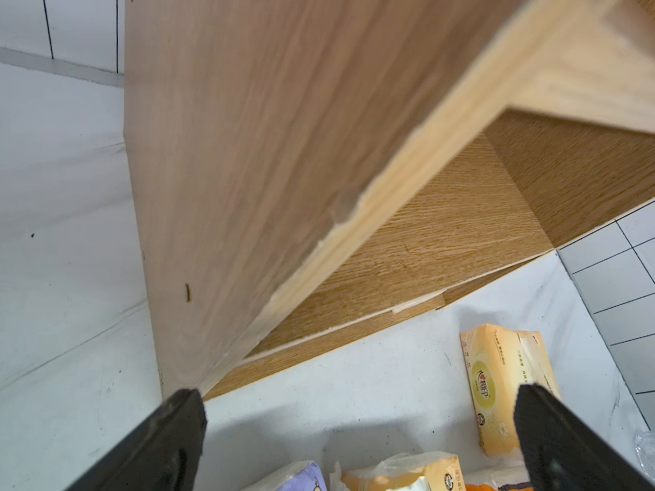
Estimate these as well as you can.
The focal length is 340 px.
Prompt: how far forward along the approach axis is the pale orange tissue pack at x=507, y=358 relative to the finger tips
Answer in millimetres.
Response: Roughly 208 mm.

Prompt: Where is the pale orange tissue pack at x=507, y=358 left-right relative to the gripper fingers, and how far? Answer in millimetres.
Response: That's 181 mm right.

